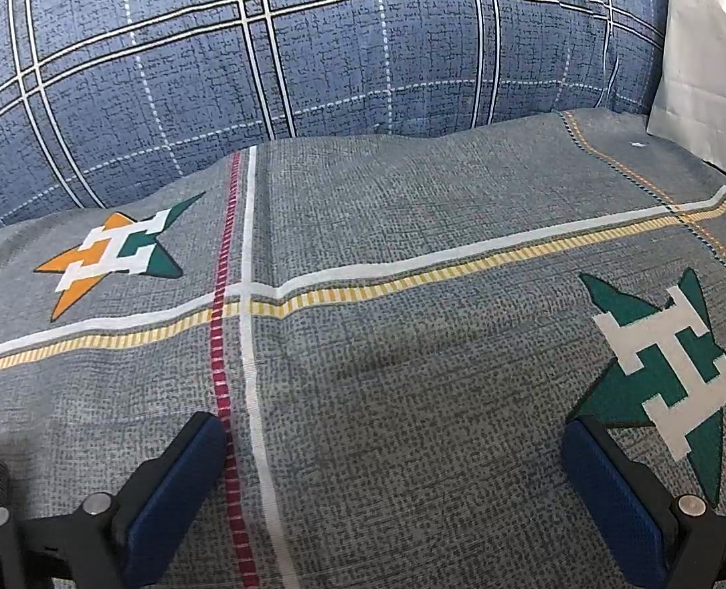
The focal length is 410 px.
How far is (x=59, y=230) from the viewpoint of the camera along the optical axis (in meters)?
0.22

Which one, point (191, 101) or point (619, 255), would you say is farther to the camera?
point (191, 101)

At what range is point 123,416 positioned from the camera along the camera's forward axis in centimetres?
11.8

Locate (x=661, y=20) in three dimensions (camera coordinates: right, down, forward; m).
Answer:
(0.299, -0.284, 0.265)

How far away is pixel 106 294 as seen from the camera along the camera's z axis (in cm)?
16.2

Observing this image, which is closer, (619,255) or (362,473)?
(362,473)

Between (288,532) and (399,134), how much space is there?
0.26 metres

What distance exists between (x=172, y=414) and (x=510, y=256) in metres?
0.14

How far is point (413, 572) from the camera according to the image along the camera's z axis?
87mm

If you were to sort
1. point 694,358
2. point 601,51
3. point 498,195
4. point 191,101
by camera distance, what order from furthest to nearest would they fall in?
point 601,51 → point 191,101 → point 498,195 → point 694,358

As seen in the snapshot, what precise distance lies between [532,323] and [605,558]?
0.279 ft

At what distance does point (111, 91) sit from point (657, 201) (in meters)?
0.34

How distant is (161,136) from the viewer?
0.23 meters

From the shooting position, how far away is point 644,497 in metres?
0.06

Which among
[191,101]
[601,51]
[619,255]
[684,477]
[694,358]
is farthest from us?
[601,51]

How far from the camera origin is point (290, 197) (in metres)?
0.20

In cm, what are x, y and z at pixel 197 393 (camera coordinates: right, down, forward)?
(-5.4, 3.2, 12.4)

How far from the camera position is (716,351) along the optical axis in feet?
0.40

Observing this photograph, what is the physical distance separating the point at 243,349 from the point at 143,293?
2.51 inches

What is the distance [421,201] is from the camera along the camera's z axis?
0.632 feet

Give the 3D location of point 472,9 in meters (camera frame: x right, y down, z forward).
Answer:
(0.073, -0.199, 0.228)

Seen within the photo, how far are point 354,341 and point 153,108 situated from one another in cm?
20.8
